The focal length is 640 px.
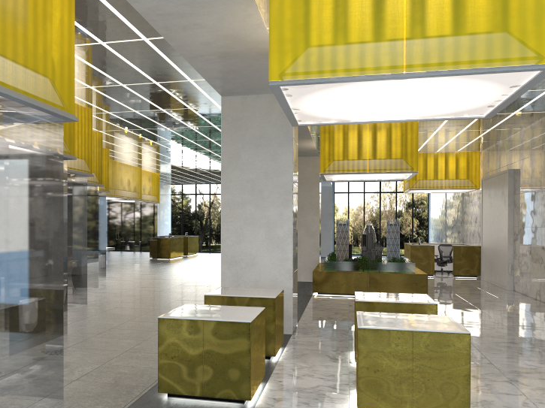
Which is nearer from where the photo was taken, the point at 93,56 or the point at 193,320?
the point at 193,320

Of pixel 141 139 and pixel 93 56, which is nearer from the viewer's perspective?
pixel 93 56

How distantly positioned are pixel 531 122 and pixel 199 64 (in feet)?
51.0

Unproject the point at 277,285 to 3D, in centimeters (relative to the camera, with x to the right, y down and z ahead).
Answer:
(9, 182, 1459)

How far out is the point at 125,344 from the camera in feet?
41.1

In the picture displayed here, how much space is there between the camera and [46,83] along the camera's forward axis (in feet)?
25.3

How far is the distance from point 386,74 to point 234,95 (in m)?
7.25

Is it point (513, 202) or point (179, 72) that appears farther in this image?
point (513, 202)

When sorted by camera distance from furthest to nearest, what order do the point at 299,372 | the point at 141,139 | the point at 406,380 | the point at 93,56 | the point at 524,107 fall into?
the point at 141,139
the point at 524,107
the point at 93,56
the point at 299,372
the point at 406,380

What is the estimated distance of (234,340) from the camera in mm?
8553

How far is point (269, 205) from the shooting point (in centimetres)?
1466

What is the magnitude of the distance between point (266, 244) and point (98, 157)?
11058 millimetres

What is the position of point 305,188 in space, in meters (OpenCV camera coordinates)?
(1.33, -0.66, 28.40)

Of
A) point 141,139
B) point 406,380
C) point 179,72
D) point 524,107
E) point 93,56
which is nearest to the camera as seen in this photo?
point 406,380

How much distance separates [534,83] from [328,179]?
16981 mm

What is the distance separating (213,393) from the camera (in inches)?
337

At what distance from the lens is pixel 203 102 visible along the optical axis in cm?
1833

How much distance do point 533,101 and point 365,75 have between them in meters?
13.5

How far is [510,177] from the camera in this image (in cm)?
2643

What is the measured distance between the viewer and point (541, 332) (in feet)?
52.7

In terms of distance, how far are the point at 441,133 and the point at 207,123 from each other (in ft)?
30.4

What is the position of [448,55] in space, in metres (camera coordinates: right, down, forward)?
(1.91, -1.65, 7.80)

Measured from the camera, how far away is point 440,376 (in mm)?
8266
